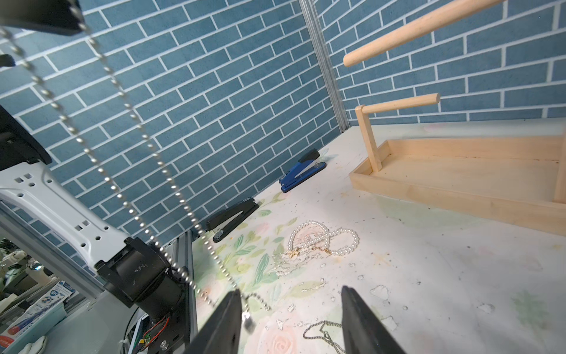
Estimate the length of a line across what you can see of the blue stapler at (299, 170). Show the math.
True size ~ 13.4 cm
Edge pixels: (280, 183), (317, 159)
Size in pixels = sqrt((317 - 280)**2 + (183 - 159)**2) = 44 px
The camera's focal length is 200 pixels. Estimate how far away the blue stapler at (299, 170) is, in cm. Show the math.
Depth = focal length * true size / size in pixels = 200 * 13.4 / 44 = 60.9 cm
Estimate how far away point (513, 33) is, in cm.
37.8
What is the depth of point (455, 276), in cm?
23.6
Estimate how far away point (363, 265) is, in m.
0.298
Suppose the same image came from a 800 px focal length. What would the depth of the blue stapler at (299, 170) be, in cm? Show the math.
Depth = focal length * true size / size in pixels = 800 * 13.4 / 44 = 243.6 cm
